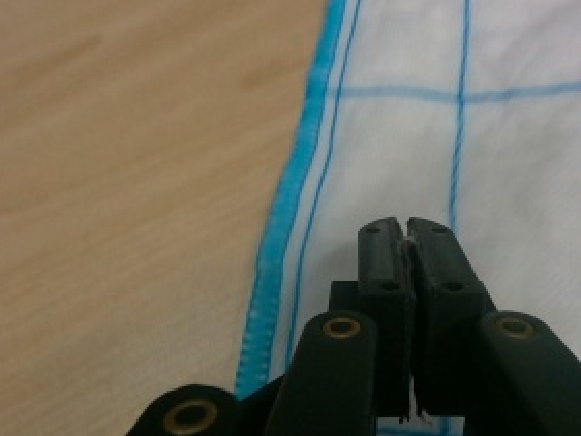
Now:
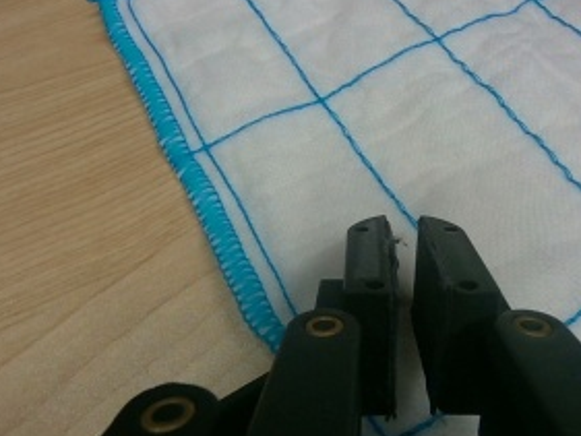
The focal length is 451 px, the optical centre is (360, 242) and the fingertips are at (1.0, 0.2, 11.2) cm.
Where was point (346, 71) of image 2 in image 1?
[503, 81]
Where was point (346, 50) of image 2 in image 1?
[518, 61]
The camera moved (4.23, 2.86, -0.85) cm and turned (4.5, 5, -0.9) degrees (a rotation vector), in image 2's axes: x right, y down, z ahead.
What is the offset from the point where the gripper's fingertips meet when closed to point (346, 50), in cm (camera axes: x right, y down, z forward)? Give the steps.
Same point in image 1: (518, 61)
Lens distortion: small
Without the rotation = (518, 61) rotated by (-4.5, -5, 0.9) degrees = (474, 107)
Parallax in x = 474 − 346 = 128 px
Pixels from centre = 474 − 360 = 114 px
Depth = (focal length × move right − pixels from centre × move ahead) ÷ parallax = (451 × 4.23 − 114 × (-0.85)) ÷ 128 = (1907.73 − (-96.9)) ÷ 128 = 2004.63 ÷ 128 = 15.7 cm
Right of the camera = (x − centre x) × depth ÷ focal length = (346 − 360) × 15.7 ÷ 451 = -0.5 cm
Down from the camera = (y − centre y) × depth ÷ focal length = (50 − 242) × 15.7 ÷ 451 = -6.7 cm
Offset = (right, down, depth) − fingertips = (-0.5, -6.7, 15.7) − (1.0, 0.2, 11.2) = (-1.5, -6.9, 4.5) cm
Would closing now pinch that exact spot? no
